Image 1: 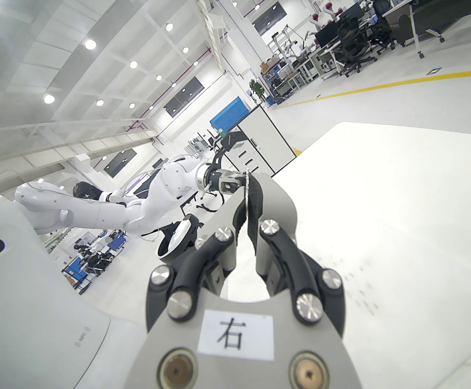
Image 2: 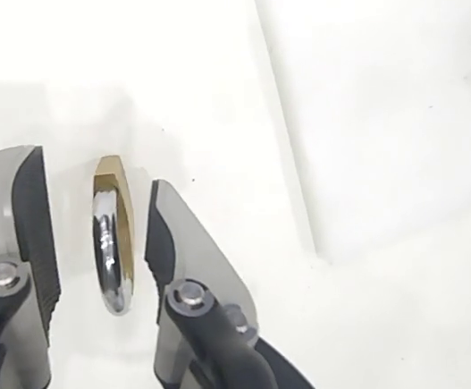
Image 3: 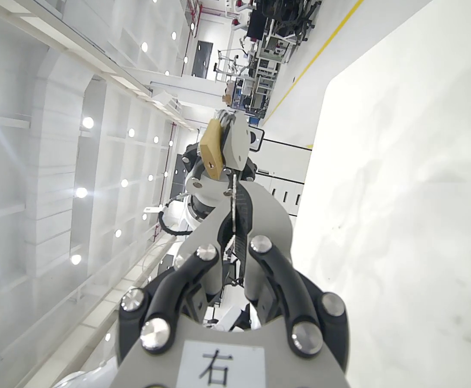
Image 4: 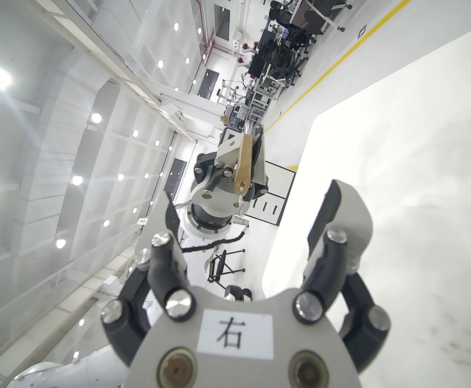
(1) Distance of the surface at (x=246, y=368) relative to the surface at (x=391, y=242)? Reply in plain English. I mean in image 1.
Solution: The distance from the surface at (x=391, y=242) to the surface at (x=246, y=368) is 1.0 feet.
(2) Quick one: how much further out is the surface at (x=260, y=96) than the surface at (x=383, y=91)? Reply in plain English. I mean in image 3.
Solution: Depth-wise, the surface at (x=260, y=96) exceeds the surface at (x=383, y=91) by 18.3 feet.
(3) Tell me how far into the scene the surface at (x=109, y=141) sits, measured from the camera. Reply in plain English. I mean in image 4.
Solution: From the lens, the surface at (x=109, y=141) is about 13.7 feet away.
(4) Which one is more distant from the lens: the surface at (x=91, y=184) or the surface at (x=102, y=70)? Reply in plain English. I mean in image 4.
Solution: Of the surface at (x=91, y=184) and the surface at (x=102, y=70), the one farther from the camera is the surface at (x=91, y=184).
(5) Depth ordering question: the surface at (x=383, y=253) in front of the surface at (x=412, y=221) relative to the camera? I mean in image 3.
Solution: no
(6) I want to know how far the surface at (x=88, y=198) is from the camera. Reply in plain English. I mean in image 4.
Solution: The z-distance from the camera to the surface at (x=88, y=198) is 13.3 feet.
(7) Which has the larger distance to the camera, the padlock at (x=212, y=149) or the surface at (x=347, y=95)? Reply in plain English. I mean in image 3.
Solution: From the camera's viewpoint, the farther of the padlock at (x=212, y=149) and the surface at (x=347, y=95) is the surface at (x=347, y=95).
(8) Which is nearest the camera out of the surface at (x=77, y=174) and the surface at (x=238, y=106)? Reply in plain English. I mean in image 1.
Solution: Of the surface at (x=238, y=106) and the surface at (x=77, y=174), the one nearer the lens is the surface at (x=238, y=106).
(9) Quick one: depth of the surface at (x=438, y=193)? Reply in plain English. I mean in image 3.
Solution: In camera coordinates, the surface at (x=438, y=193) has a depth of 0.7 feet.
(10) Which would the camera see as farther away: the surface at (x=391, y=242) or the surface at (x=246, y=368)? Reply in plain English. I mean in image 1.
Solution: From the camera's viewpoint, the farther of the surface at (x=391, y=242) and the surface at (x=246, y=368) is the surface at (x=391, y=242).
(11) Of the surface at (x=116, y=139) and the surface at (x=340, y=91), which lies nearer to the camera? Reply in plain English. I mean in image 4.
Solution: Weighing the surface at (x=116, y=139) against the surface at (x=340, y=91) for camera distance, the nearer is the surface at (x=340, y=91).
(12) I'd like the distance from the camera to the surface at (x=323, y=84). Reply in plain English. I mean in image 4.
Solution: The estimated depth of the surface at (x=323, y=84) from the camera is 8.2 feet.
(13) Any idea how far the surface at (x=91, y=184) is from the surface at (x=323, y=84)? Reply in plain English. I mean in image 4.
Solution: Taking depth into account, the surface at (x=91, y=184) and the surface at (x=323, y=84) are 17.3 feet apart.
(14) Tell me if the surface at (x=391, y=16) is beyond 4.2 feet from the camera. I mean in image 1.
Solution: yes
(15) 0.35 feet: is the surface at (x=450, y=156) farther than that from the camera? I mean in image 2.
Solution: yes
